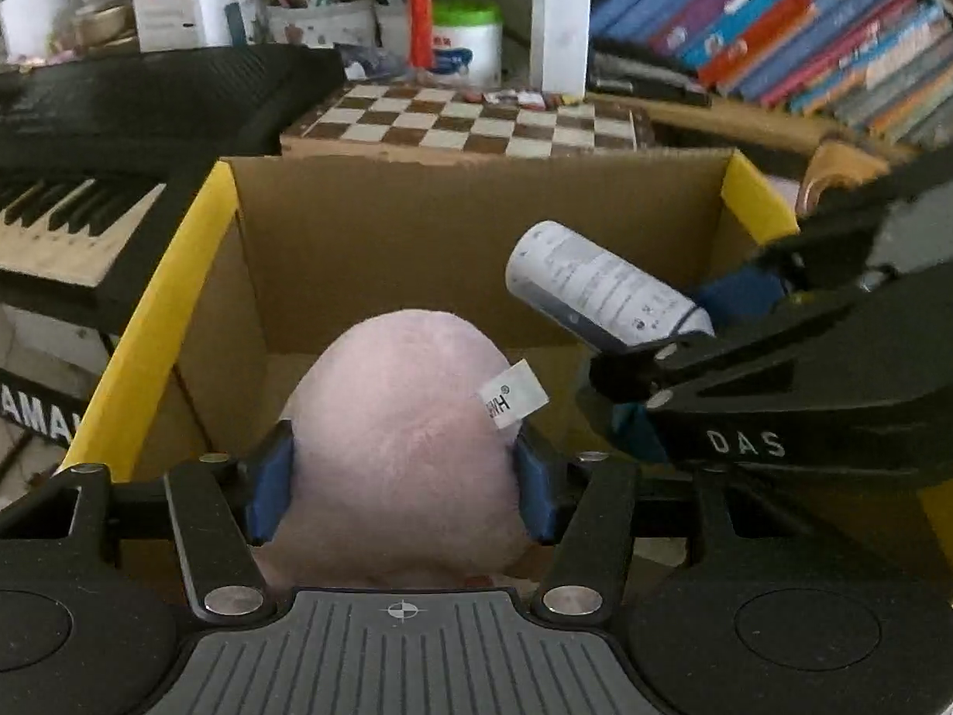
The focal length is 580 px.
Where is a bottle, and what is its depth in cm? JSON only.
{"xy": [598, 291], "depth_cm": 18.3}
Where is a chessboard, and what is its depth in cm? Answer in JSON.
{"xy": [466, 121], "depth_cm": 43.6}
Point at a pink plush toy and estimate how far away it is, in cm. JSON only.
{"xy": [404, 439], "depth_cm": 12.1}
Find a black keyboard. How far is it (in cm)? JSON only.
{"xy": [56, 160], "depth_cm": 47.7}
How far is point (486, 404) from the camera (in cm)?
12.7
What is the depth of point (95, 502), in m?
0.08
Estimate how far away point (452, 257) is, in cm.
26.3
